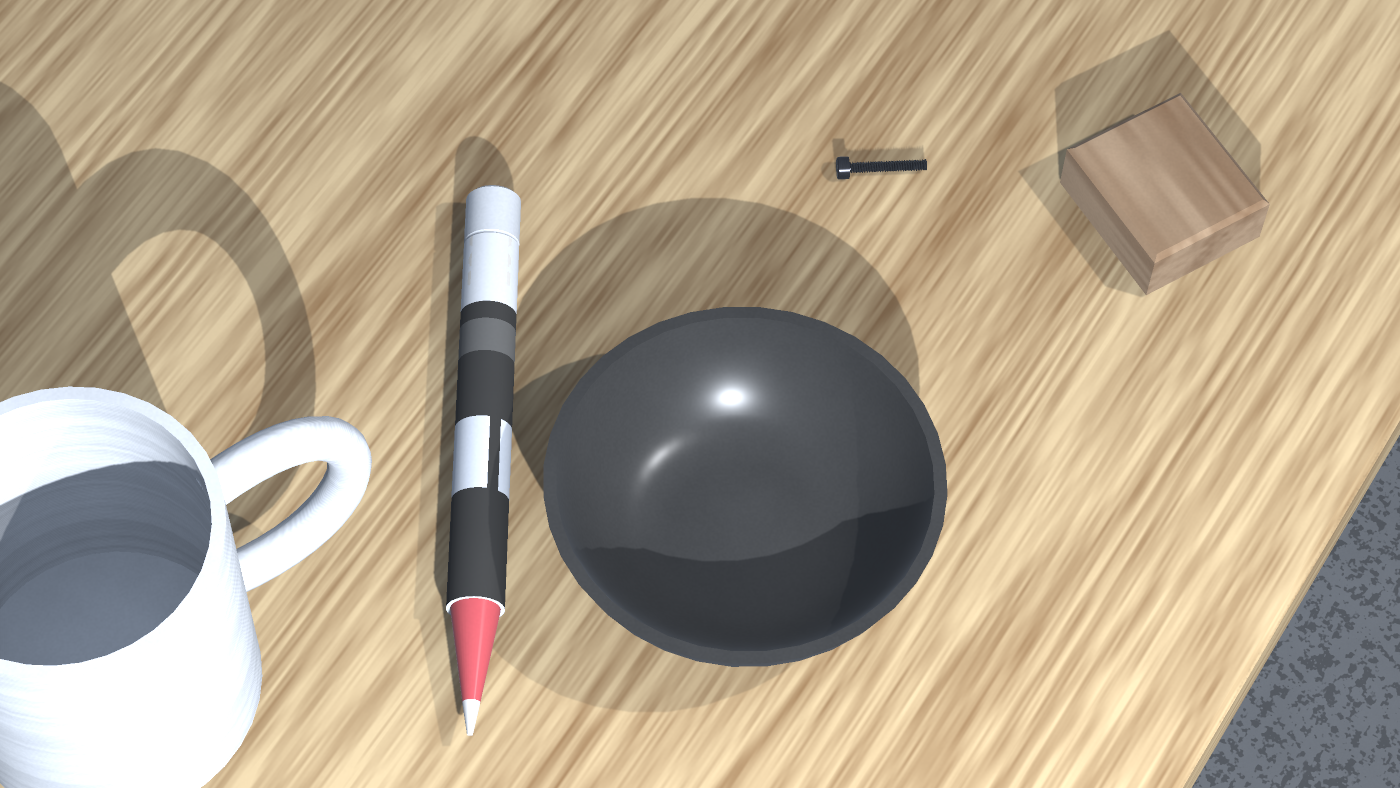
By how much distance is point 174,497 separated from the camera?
0.72 meters

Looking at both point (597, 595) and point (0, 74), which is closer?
point (597, 595)

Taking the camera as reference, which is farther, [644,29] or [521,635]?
[644,29]

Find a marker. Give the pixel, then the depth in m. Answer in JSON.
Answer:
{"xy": [483, 435], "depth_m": 0.758}

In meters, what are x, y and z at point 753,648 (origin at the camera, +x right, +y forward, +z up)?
(0.012, 0.733, -0.058)

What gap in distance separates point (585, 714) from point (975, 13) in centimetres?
22.2

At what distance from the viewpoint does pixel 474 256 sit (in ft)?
2.57

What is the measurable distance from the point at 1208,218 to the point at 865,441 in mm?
104

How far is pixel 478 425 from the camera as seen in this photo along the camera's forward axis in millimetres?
759

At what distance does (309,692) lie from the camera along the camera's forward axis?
739 mm

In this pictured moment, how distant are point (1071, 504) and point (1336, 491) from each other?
0.209 ft

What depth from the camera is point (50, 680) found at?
657 millimetres

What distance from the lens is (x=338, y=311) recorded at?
79.0 cm

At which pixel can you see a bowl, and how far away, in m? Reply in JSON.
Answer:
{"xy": [745, 486], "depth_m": 0.763}

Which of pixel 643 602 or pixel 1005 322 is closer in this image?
pixel 643 602

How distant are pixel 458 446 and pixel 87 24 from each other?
164 mm

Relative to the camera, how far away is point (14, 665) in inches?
25.91

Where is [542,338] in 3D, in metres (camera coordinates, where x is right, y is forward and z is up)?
(-0.038, 0.787, 0.014)

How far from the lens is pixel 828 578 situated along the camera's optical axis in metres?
0.75
